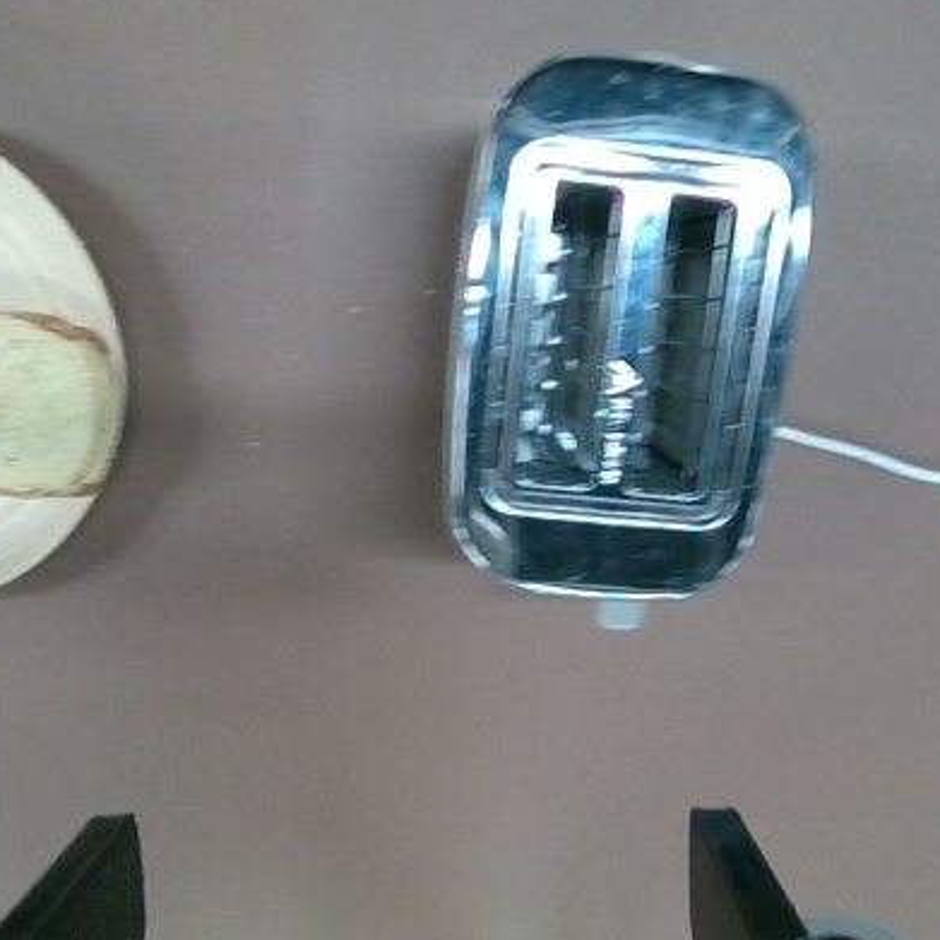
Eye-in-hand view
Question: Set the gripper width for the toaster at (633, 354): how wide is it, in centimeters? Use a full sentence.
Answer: The toaster at (633, 354) is approximately 15.6 cm in width.

